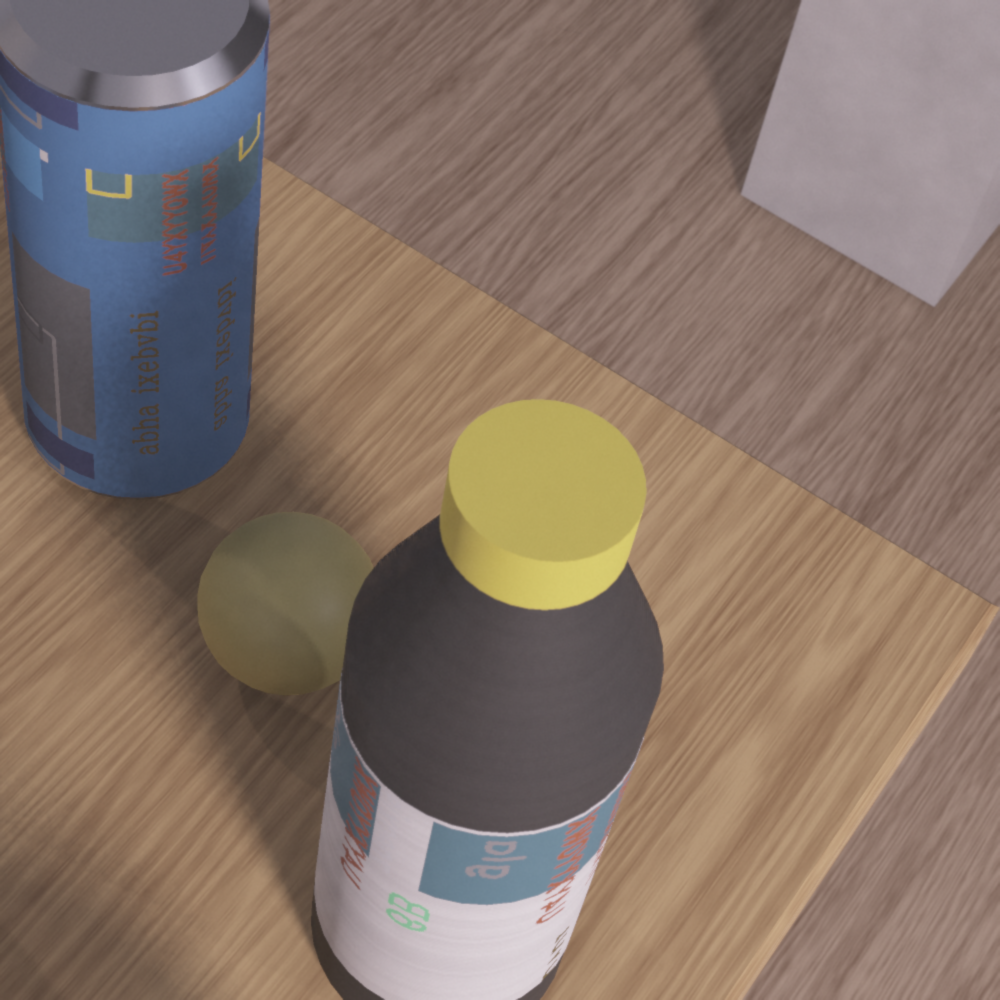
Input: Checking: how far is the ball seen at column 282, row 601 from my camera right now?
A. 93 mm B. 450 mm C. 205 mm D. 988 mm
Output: B
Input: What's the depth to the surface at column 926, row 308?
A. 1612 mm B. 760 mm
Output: A
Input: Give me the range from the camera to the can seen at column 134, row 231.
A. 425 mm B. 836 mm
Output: A
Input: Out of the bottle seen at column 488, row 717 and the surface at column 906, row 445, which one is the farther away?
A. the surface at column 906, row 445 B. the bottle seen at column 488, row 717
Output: A
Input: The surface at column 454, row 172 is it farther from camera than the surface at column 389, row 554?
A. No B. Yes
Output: B
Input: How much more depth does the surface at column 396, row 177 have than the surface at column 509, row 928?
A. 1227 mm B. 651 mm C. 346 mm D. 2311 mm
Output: A
